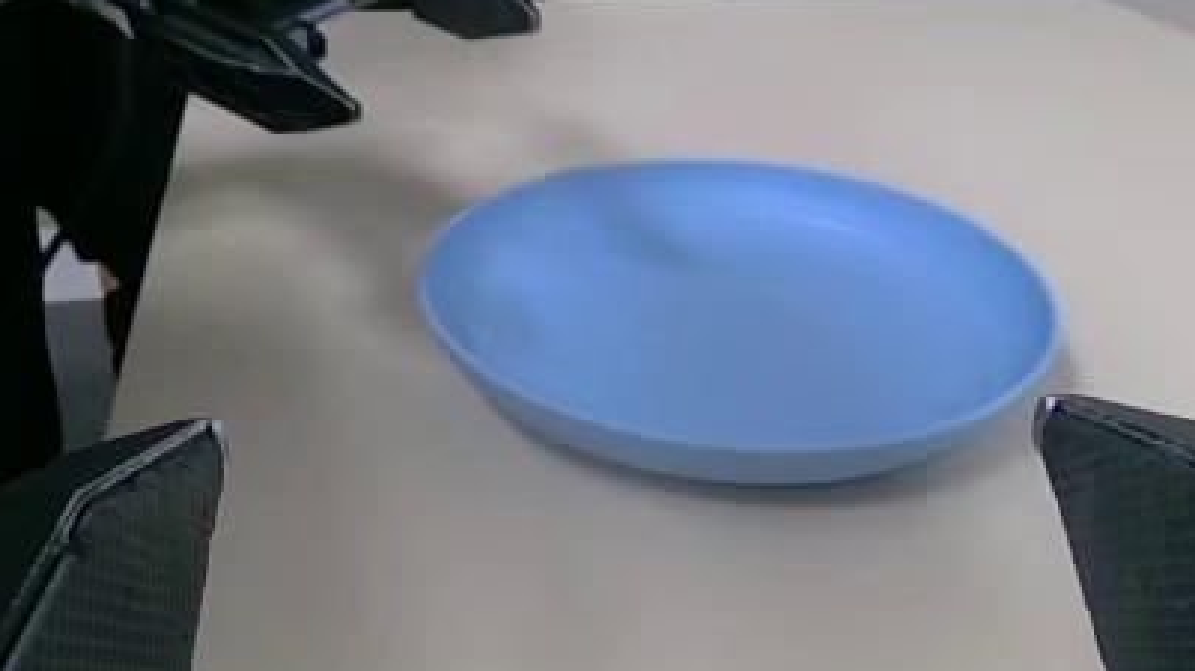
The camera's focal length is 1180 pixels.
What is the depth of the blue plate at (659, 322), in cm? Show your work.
Physical size ~ 17.8 cm
Endpoints: (430, 322), (1056, 322)
Size in the image = 1056 - 430 = 626 px
Depth = focal length * physical size / size in the image = 1180 * 17.8 / 626 = 33.6 cm
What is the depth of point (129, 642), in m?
0.076
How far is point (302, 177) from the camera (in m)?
0.486
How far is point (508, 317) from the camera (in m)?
0.366
